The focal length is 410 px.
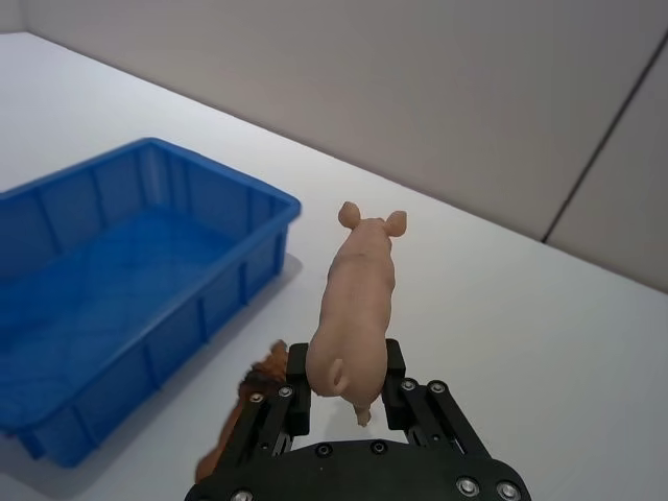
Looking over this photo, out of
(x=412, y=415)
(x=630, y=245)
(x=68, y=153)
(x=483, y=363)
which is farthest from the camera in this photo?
(x=68, y=153)

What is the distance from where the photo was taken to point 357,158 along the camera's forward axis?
1.863ft

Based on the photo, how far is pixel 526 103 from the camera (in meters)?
0.430

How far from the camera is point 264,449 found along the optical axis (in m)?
0.121

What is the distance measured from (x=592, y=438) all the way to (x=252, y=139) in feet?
1.665

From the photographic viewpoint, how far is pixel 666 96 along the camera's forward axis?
0.370 m

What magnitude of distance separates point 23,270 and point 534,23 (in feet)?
1.653

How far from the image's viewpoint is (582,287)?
16.89 inches

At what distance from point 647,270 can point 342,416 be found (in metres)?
0.389

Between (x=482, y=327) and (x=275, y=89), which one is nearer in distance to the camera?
(x=482, y=327)

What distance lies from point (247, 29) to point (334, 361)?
1.757ft

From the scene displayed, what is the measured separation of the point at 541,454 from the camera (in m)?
0.280

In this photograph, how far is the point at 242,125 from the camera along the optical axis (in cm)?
60.6

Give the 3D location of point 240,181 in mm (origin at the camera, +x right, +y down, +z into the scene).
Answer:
(-80, -62, 363)

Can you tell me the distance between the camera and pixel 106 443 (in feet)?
0.797

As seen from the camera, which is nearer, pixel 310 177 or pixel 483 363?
pixel 483 363

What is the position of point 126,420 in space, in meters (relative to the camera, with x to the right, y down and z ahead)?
(-0.128, 0.106, 0.255)

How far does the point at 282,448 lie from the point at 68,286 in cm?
27.9

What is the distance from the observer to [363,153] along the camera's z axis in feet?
1.835

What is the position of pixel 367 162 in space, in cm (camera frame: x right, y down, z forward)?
(5.0, -12.1, 56.2)

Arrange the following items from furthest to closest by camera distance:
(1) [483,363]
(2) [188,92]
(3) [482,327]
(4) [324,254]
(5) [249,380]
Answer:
(2) [188,92]
(4) [324,254]
(3) [482,327]
(1) [483,363]
(5) [249,380]

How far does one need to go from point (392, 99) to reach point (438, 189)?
12.7 centimetres

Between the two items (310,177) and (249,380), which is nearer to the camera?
(249,380)
